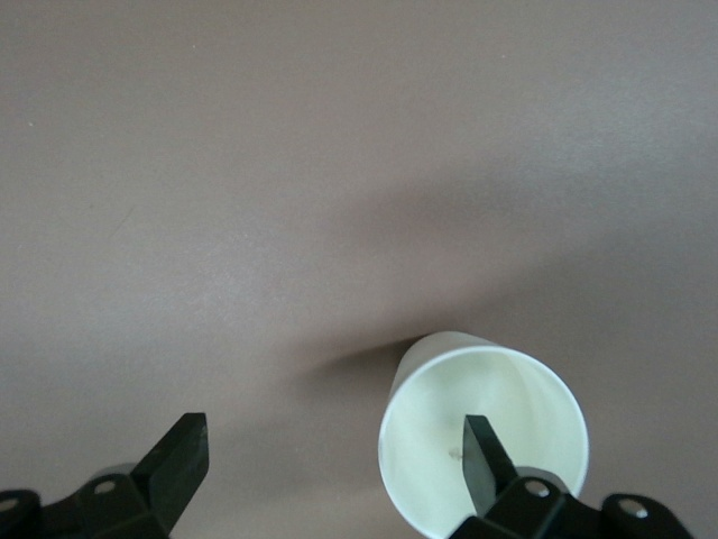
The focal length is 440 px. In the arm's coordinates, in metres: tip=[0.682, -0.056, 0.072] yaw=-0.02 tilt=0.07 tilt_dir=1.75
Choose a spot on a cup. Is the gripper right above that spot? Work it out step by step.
Cup: pixel (454, 375)
Going straight down, the gripper lands at: (346, 384)
Gap right in the image: about 0.059 m
Gap up in the image: about 0.005 m
Image right, in the arm's axes = (cos(yaw), sin(yaw)) = (cos(-0.02), sin(-0.02)) = (1.000, -0.020)
Image up, in the arm's axes = (-sin(yaw), cos(yaw)) = (0.020, 1.000)
Move = gap right * image right + gap up * image up = 0.059 * (1.000, -0.020) + 0.005 * (0.020, 1.000) = (0.059, 0.004) m
Goal = tip + move = (0.682, -0.056) + (0.059, 0.004) = (0.741, -0.052) m
Distance to move = sqrt(0.059^2 + 0.004^2) = 0.059 m
Lined up (within 0.02 m)? 0.059 >= 0.02, so no
